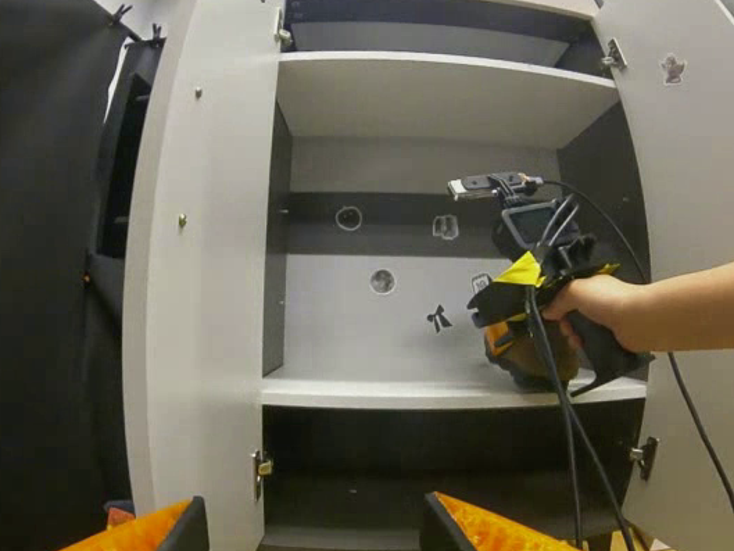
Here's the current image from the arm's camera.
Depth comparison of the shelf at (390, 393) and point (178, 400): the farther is the shelf at (390, 393).
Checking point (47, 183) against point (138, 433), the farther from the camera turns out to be point (47, 183).
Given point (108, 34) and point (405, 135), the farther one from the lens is point (108, 34).
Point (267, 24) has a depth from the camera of 425 mm.
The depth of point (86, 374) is 757 mm.
